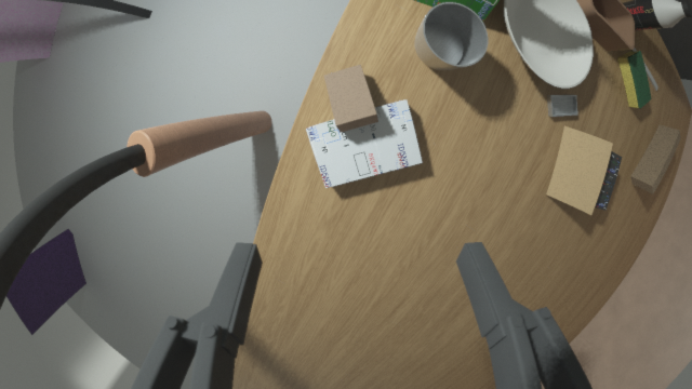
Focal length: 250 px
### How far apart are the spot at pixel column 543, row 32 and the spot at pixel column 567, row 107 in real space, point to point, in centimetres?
12.9

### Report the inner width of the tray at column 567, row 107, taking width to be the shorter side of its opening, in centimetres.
2.9

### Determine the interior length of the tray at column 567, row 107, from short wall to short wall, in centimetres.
6.1

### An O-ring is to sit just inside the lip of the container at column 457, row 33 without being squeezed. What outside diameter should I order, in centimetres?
7.6

